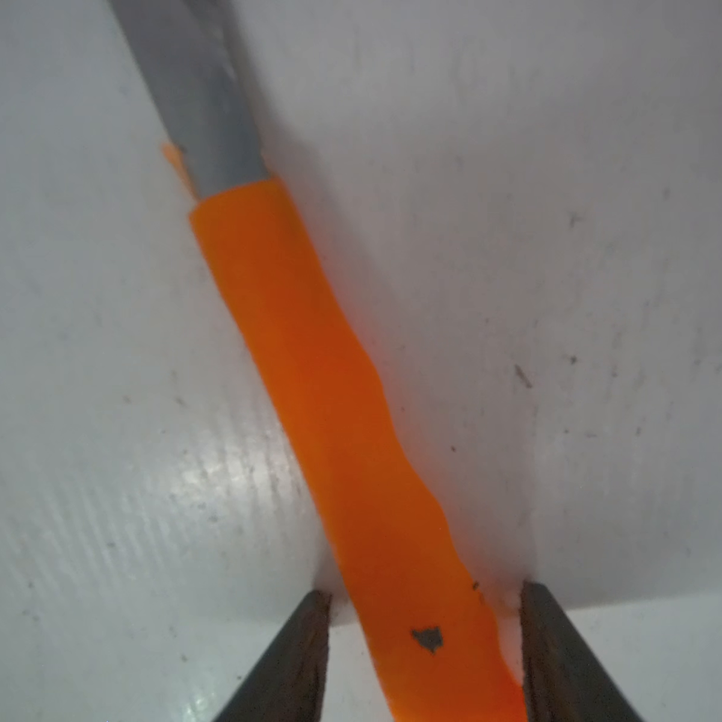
Operator: If you cut the photo vertically between the grey-bladed sickle at x=173, y=31 and the orange-handled sickle at x=426, y=615, would the orange-handled sickle at x=426, y=615 be on the right-hand piece? Format: JSON
Robot: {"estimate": "yes"}
Operator: If the image were rotated 180 degrees in its own plane, which side of the grey-bladed sickle at x=173, y=31 would the orange-handled sickle at x=426, y=615 be on, left or right? Format: JSON
Robot: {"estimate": "left"}
